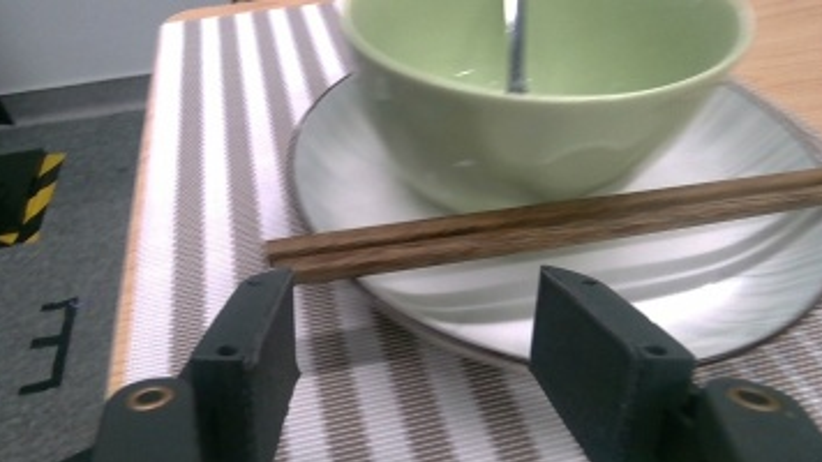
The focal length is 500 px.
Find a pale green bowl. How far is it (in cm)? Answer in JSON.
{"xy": [629, 58], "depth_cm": 18.7}
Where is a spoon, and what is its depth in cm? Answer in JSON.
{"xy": [516, 54], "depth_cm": 19.1}
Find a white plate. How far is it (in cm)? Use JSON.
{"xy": [723, 280], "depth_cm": 16.0}
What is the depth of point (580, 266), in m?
0.171
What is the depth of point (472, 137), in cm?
13.4
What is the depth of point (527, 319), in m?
0.159
